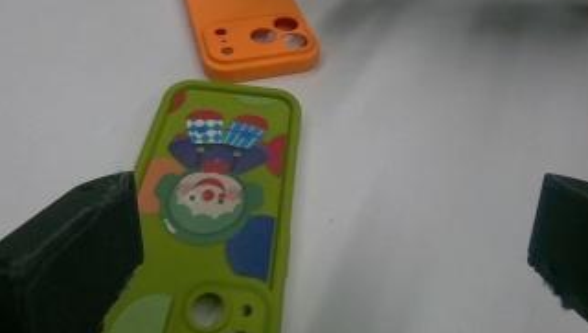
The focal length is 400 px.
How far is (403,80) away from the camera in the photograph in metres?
0.256

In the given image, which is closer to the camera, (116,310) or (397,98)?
(116,310)

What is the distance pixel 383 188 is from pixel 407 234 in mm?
27

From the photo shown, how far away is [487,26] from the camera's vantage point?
30.1cm

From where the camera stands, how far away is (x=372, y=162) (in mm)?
213

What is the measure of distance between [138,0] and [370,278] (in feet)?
0.832

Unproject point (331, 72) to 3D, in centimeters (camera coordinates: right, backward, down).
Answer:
(2.4, -25.6, -6.0)

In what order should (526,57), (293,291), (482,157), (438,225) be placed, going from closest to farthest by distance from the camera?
(293,291) → (438,225) → (482,157) → (526,57)

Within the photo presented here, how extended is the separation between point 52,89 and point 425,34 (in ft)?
0.817

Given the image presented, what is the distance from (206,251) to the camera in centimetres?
16.4

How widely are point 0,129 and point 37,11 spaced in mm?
112

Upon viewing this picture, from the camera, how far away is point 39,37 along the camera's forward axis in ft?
0.850

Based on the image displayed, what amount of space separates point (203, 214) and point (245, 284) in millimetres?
37

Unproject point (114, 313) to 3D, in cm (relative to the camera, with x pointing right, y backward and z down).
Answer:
(-6.5, -14.7, 5.4)

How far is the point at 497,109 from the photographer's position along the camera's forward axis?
24.5 cm

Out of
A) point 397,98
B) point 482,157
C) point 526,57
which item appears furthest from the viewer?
point 526,57

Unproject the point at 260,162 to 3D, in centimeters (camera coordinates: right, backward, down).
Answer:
(-1.6, -19.4, -0.2)

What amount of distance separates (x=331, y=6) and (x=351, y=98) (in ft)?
0.333

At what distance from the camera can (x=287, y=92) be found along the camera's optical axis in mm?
222

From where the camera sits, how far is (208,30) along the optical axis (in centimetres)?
25.3

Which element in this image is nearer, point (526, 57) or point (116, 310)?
point (116, 310)

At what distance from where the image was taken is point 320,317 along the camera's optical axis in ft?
0.533

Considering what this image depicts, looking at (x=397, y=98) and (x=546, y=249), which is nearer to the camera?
(x=546, y=249)
